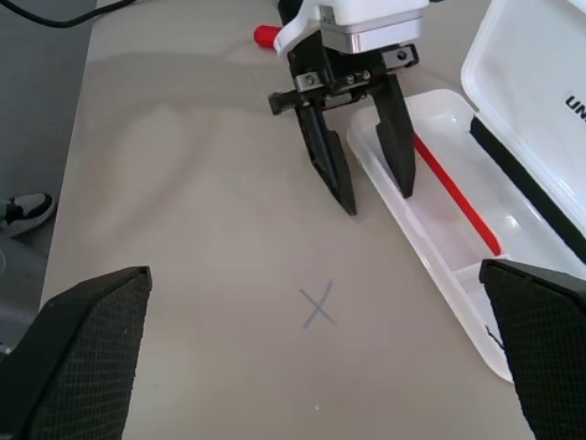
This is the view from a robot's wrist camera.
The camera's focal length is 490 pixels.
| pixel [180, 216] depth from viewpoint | 31.0 cm |
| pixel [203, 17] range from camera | 44.6 cm |
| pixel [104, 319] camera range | 7.6 cm |
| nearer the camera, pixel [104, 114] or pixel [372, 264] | Pixel [372, 264] |
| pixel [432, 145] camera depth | 34.8 cm |
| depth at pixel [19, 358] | 6.2 cm |
